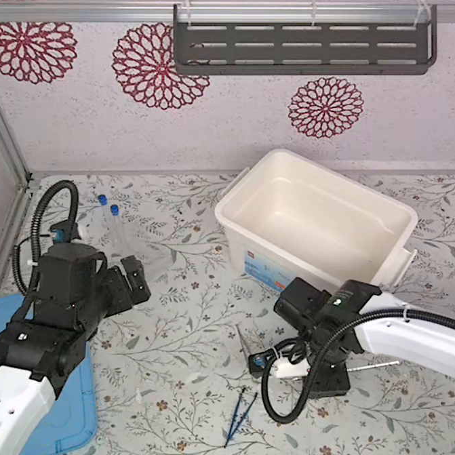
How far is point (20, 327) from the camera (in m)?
0.55
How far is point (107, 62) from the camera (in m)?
1.04
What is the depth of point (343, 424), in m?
0.86
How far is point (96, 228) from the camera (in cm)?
113.3
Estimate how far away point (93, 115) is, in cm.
115.1
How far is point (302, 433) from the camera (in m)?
0.85
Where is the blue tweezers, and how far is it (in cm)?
(234, 424), 85.8 cm
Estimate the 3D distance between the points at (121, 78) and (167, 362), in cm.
59.8
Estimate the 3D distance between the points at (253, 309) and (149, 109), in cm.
50.6
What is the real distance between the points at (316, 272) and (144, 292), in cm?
29.7
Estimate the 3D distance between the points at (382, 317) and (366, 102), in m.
0.69
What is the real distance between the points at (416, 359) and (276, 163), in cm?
57.0
